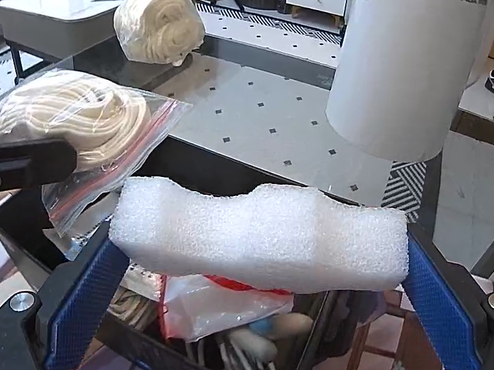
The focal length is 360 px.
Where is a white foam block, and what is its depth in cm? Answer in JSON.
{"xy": [274, 238], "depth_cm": 9.3}
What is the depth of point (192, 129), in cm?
36.5
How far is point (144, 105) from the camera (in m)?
0.160
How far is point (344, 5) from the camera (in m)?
1.869
